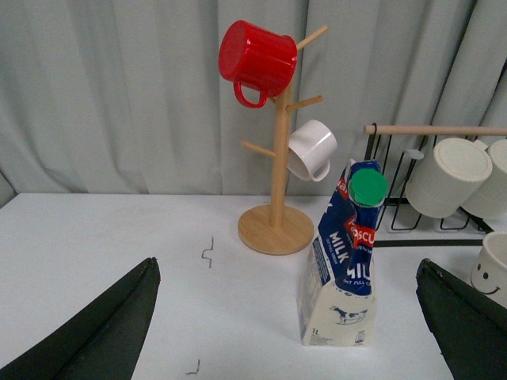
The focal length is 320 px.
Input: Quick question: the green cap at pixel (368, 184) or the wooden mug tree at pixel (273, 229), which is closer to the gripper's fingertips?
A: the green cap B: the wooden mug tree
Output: A
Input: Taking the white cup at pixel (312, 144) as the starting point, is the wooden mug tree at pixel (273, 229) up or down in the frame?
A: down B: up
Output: A
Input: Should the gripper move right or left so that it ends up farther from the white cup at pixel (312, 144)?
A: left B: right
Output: A
